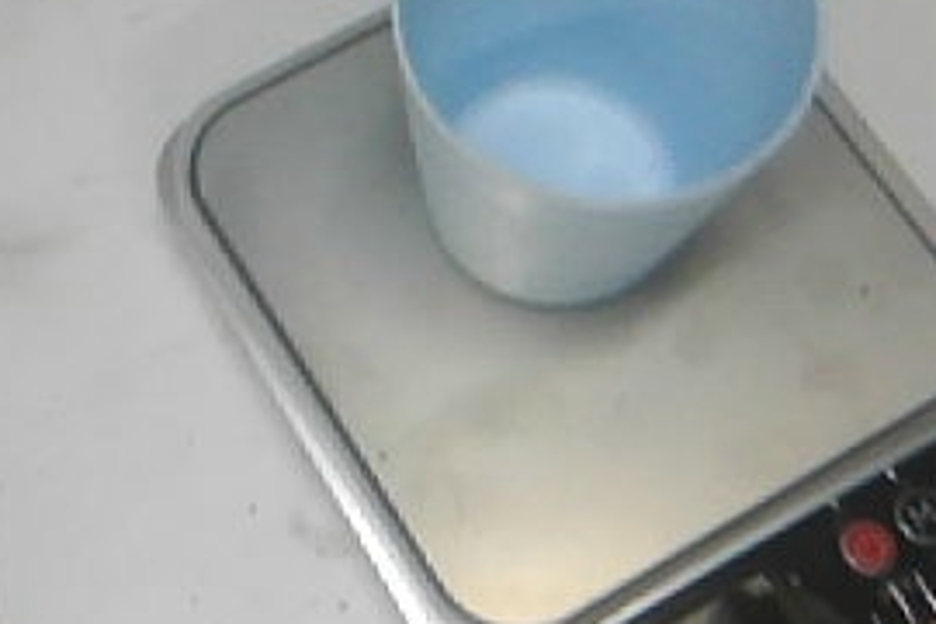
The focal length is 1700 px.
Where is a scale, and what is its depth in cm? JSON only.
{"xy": [799, 407], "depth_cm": 36.1}
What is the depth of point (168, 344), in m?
0.40
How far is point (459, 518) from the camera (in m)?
0.35
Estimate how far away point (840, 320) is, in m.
0.37
